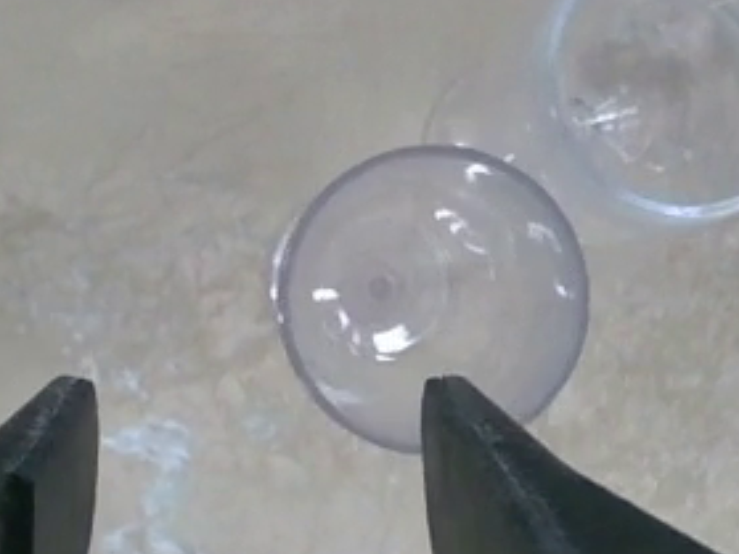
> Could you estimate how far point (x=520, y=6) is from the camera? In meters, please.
0.41 meters.
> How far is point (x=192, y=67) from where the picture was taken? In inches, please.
16 inches.
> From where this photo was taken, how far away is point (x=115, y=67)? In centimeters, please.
40 centimeters.
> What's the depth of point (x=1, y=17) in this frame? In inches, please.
16 inches.
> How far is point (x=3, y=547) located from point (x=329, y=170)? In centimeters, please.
33 centimeters.
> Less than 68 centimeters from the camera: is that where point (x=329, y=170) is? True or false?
True.
